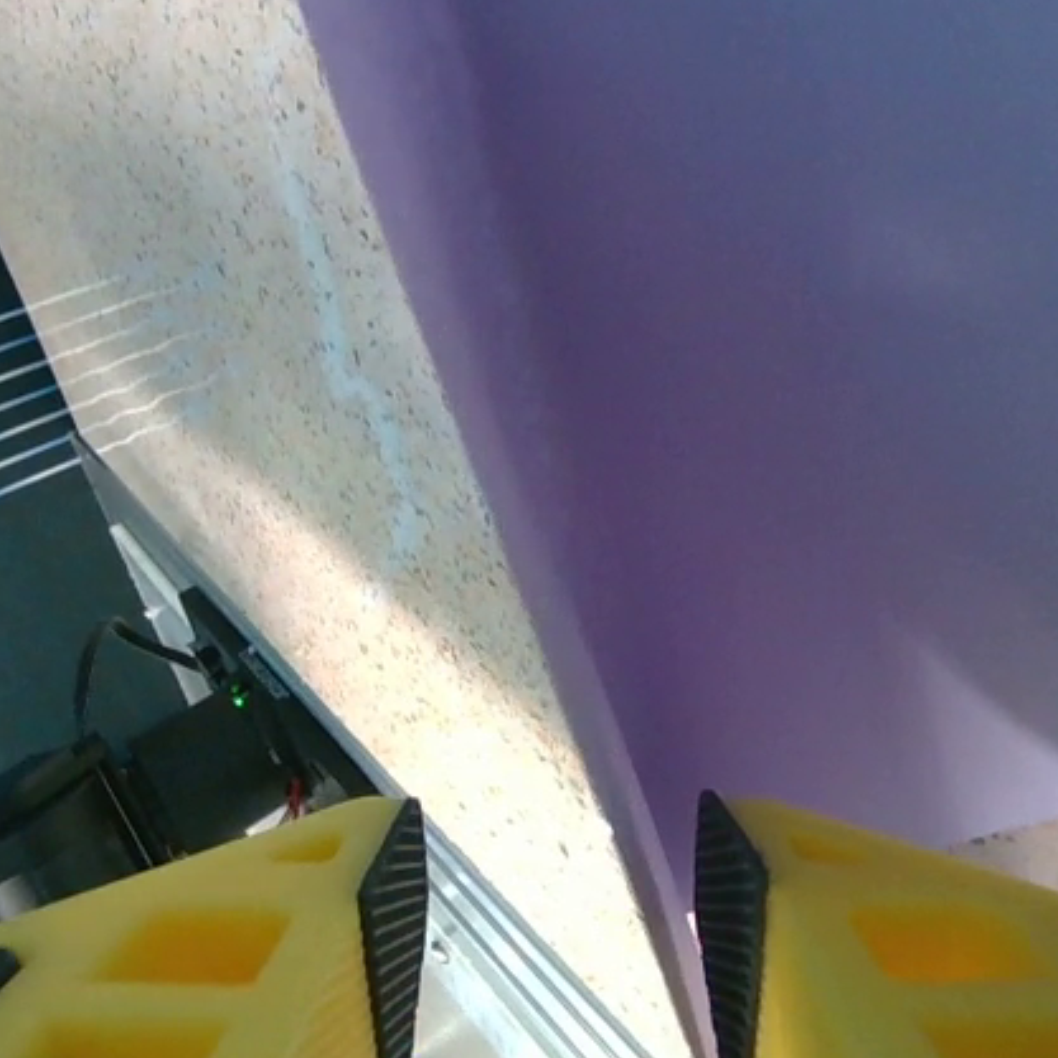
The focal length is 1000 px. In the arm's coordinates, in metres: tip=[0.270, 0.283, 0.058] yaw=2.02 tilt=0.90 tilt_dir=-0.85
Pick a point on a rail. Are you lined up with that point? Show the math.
Rail: at (493, 973)
Where the gripper would land if lowered straight down: (859, 616)
Offset right in the picture: about -0.111 m
Offset up in the picture: about -0.290 m
Picture right, in the arm's axes = (cos(yaw), sin(yaw)) = (cos(2.02), sin(2.02)) = (-0.434, 0.901)
Picture up, in the arm's axes = (-sin(yaw), cos(yaw)) = (-0.901, -0.434)
Move = offset right * picture right + offset up * picture up = -0.111 * (-0.434, 0.901) + (-0.290) * (-0.901, -0.434) = (0.309, 0.026) m
New position = tip + move = (0.270, 0.283) + (0.309, 0.026) = (0.579, 0.309) m
Distance to move = sqrt(0.309^2 + 0.026^2) = 0.310 m
Lined up (within 0.02 m)? 0.310 >= 0.02, so no
